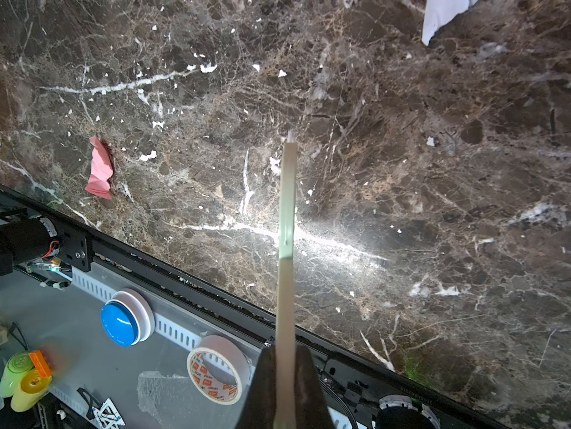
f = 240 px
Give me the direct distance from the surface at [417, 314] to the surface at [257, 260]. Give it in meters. 0.184 metres.
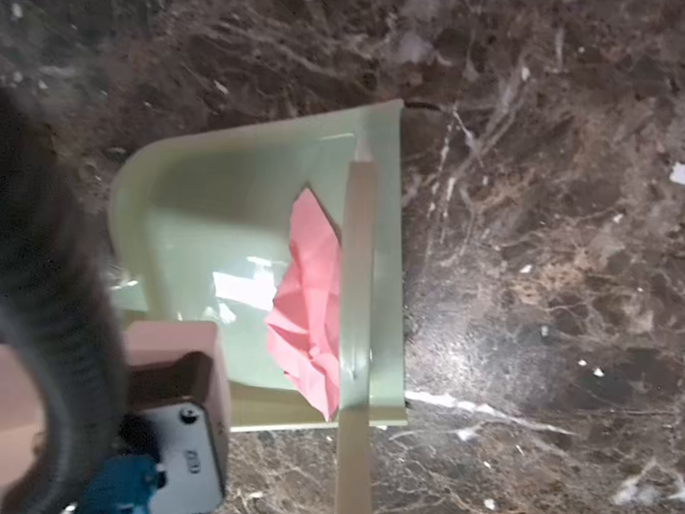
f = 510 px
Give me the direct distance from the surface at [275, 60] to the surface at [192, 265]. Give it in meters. 0.093 metres.
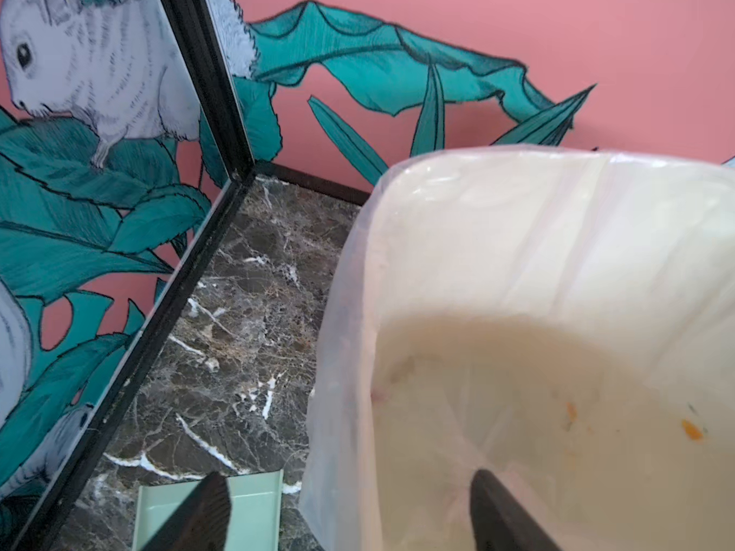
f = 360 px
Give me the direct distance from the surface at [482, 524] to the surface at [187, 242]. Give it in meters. 0.494 metres.
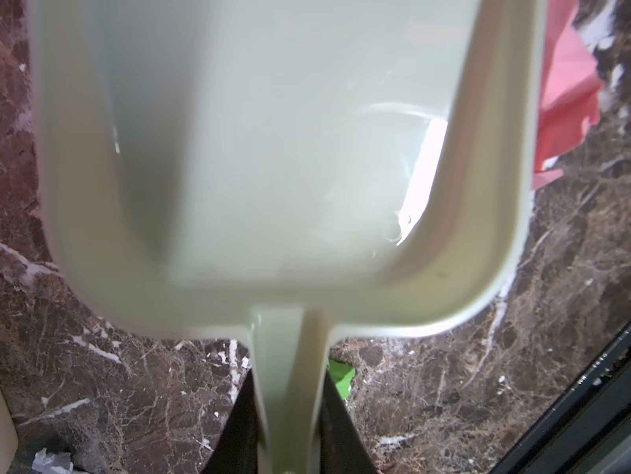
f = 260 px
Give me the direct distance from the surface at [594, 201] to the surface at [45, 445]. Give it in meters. 0.449 metres.
